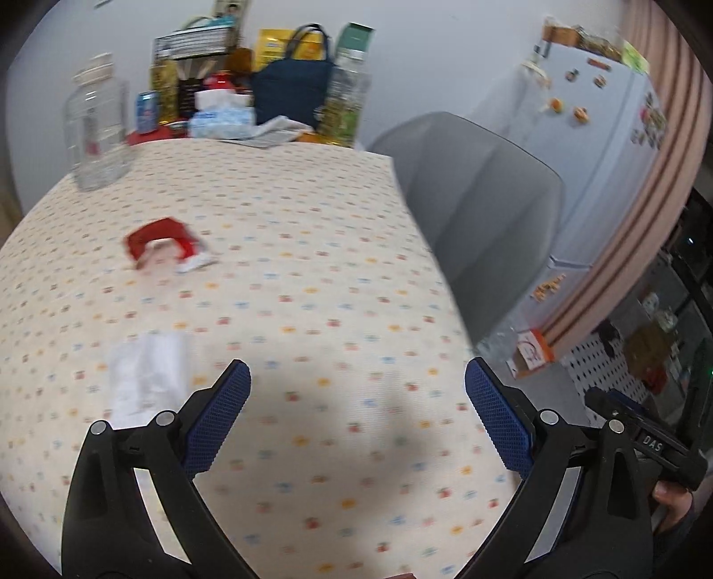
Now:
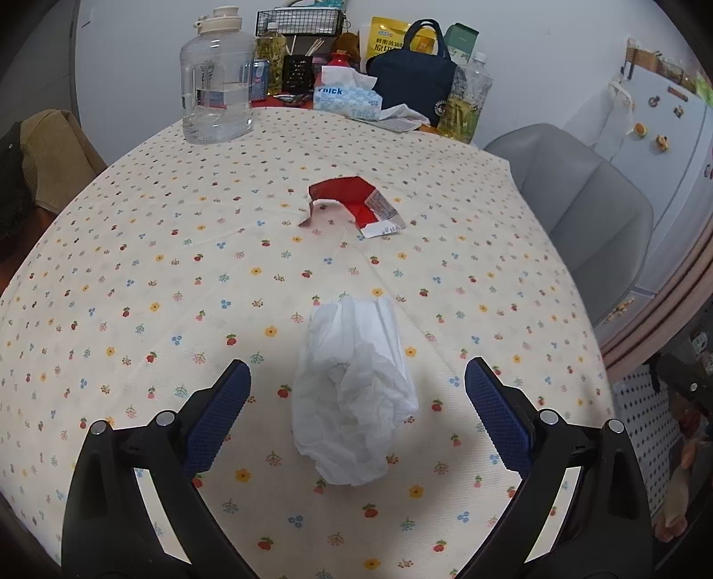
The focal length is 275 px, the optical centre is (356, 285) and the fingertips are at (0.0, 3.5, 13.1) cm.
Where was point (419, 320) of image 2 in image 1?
[213, 348]
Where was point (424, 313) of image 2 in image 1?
[218, 342]
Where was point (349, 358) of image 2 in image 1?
[135, 387]
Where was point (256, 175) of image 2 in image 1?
[117, 221]
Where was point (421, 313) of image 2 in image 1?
[217, 342]
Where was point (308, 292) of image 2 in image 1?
[128, 331]
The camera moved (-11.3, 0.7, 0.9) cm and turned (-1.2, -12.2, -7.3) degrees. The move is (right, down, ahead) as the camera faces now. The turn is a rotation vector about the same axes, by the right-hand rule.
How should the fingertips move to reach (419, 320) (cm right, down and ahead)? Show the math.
Match in image 1: (213, 348)
Lens distortion: too large to triangulate
Depth ≈ 18.7 cm
Right of the camera = (x - centre x) * depth / focal length = (419 - 356) * 18.7 / 275 = 4.3 cm
Down from the camera = (y - centre y) * depth / focal length = (320 - 285) * 18.7 / 275 = 2.4 cm
From the fingertips = (right, down, depth) - fingertips = (4.3, 2.4, 18.7) - (0.0, 3.5, 13.1) = (4.3, -1.1, 5.6) cm
Would closing now pinch that exact spot? no
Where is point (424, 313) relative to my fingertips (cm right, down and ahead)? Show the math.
Match in image 1: (218, 342)
Lens distortion: too large to triangulate
Depth ≈ 19.1 cm
Right of the camera = (x - centre x) * depth / focal length = (424 - 356) * 19.1 / 275 = 4.7 cm
Down from the camera = (y - centre y) * depth / focal length = (313 - 285) * 19.1 / 275 = 1.9 cm
From the fingertips = (right, down, depth) - fingertips = (4.7, 1.9, 19.1) - (0.0, 3.5, 13.1) = (4.7, -1.6, 6.0) cm
Would closing now pinch that exact spot? no
